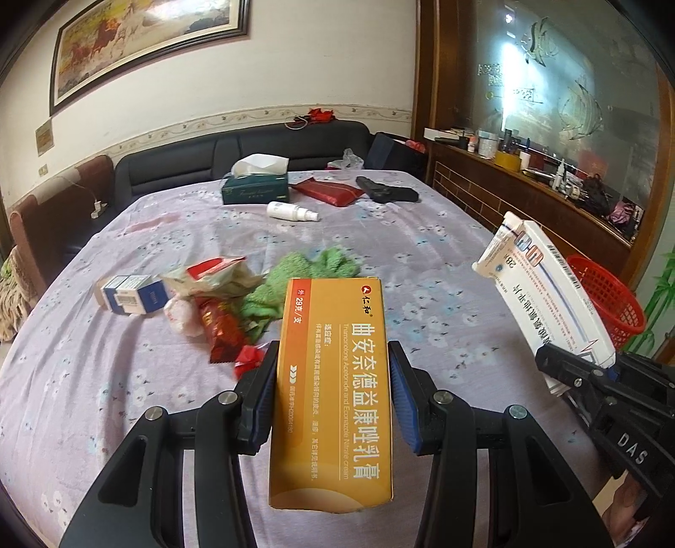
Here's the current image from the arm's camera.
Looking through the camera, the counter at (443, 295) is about 30 cm away.
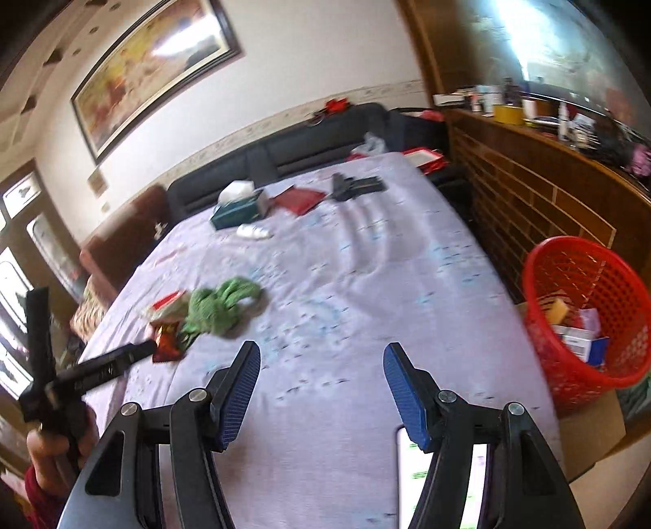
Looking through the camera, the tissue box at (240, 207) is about 57 cm away.
